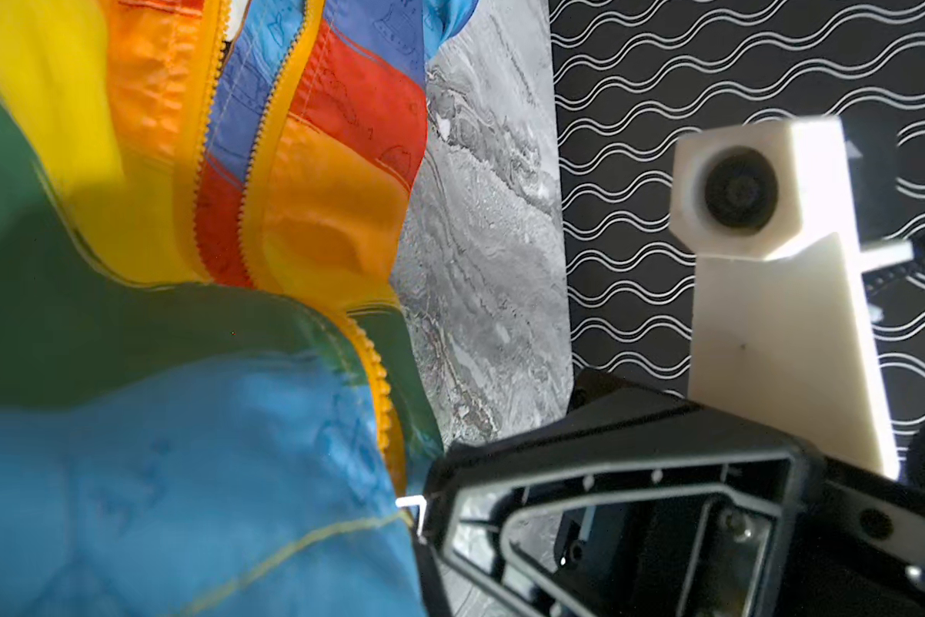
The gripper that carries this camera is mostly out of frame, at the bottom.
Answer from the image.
To point straight at the fabric seen at (68, 153), the robot's hand shifts in its camera picture up.
Laterally, the fabric seen at (68, 153) lies away from the gripper tips by 7.5 cm left.
The distance between the lens and the fabric seen at (68, 153) is 11.8 cm.
